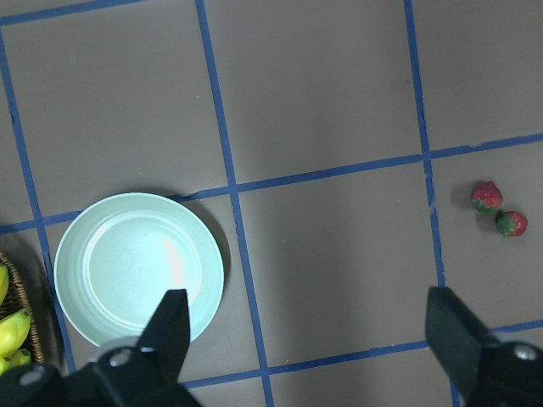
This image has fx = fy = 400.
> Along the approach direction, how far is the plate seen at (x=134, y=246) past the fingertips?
Estimated 29.0 cm.
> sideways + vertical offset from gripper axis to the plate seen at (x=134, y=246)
You'd move 18.6 cm to the left and 7.5 cm down.
